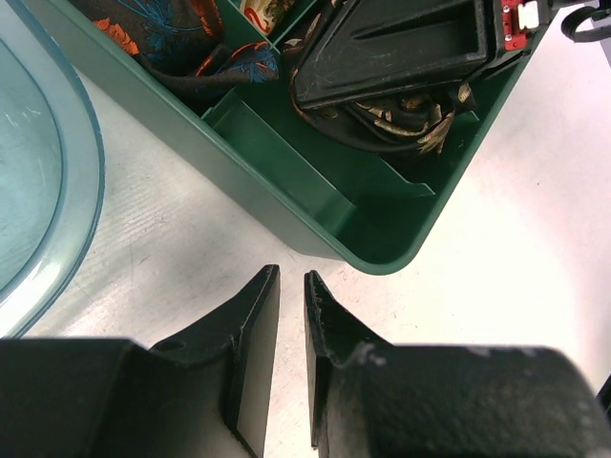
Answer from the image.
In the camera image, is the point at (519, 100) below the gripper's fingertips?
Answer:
no
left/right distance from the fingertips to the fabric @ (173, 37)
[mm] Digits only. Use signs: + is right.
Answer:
-57
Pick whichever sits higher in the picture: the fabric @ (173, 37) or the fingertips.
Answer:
the fabric @ (173, 37)
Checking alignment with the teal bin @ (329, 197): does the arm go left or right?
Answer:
right
